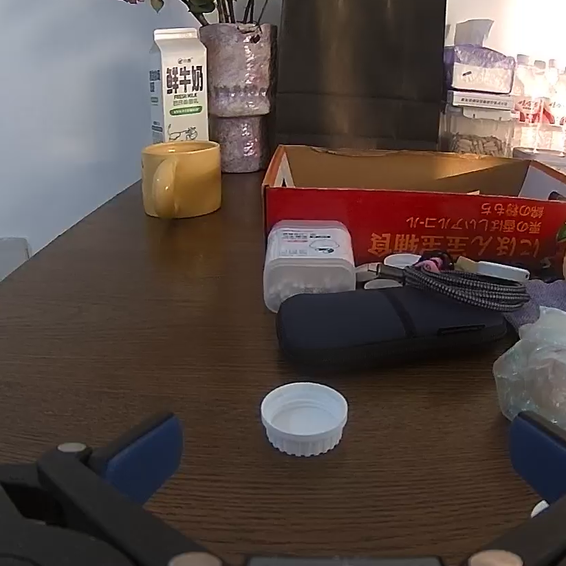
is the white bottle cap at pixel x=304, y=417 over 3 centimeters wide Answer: Yep
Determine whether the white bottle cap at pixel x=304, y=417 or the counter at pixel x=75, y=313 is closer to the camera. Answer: The white bottle cap
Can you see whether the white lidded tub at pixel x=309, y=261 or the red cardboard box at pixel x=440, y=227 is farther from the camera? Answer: The red cardboard box
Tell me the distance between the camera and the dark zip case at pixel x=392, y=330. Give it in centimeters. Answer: 29 centimeters
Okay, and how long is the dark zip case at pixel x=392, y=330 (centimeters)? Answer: 14 centimeters
